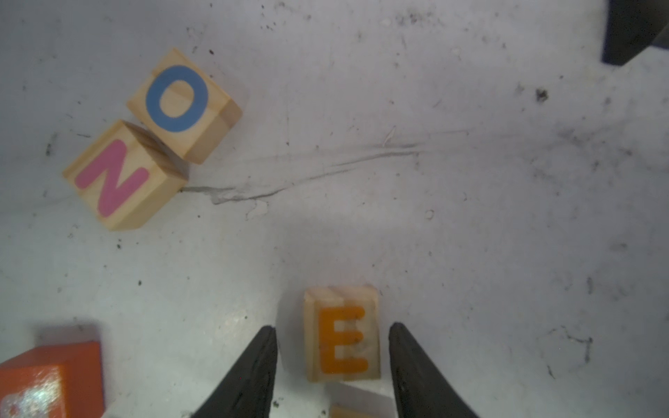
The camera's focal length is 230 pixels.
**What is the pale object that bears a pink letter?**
A wooden letter block

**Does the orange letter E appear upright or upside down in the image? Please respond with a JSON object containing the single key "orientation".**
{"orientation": "upright"}

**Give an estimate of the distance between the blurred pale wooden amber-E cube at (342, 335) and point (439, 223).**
2.4 inches

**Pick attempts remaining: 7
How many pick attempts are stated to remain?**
7 pick attempts

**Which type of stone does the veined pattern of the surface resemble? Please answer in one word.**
Marble

